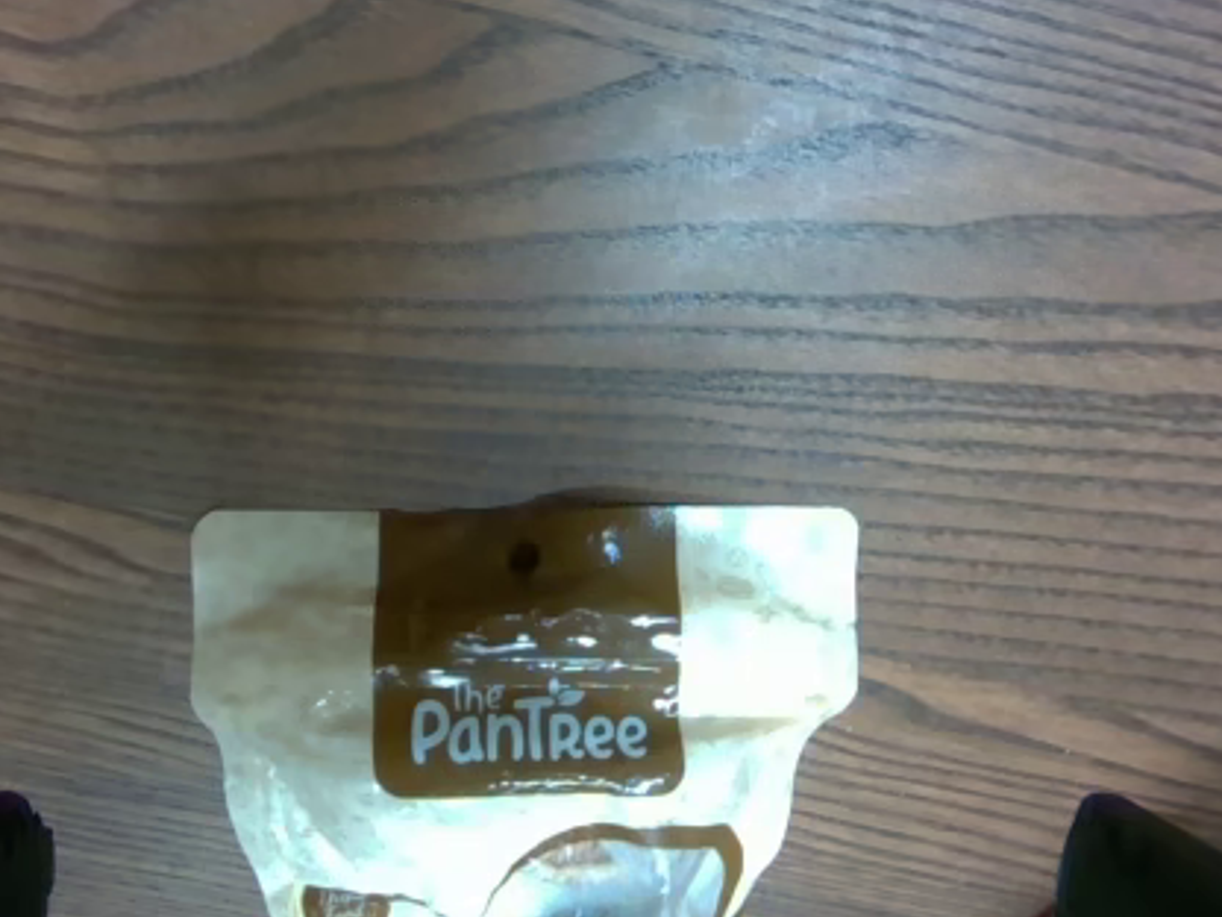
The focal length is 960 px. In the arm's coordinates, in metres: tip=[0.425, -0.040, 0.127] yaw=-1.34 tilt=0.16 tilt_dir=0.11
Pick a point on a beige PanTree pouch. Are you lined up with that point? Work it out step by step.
Beige PanTree pouch: at (518, 689)
Spot straight below the gripper: (524, 488)
Error right in the image ~ -0.001 m
Error up in the image ~ -0.041 m
Image right, in the arm's axes = (cos(yaw), sin(yaw)) = (cos(-1.34), sin(-1.34)) = (0.229, -0.973)
Image up, in the arm's axes = (-sin(yaw), cos(yaw)) = (0.973, 0.229)
Move = error right * image right + error up * image up = -0.001 * (0.229, -0.973) + (-0.041) * (0.973, 0.229) = (-0.040, -0.008) m
Goal = tip + move = (0.425, -0.040) + (-0.040, -0.008) = (0.385, -0.048) m
Length of the move = sqrt((-0.040)**2 + (-0.008)**2) = 0.041 m
Lined up (within 0.02 m)? 0.041 >= 0.02, so no
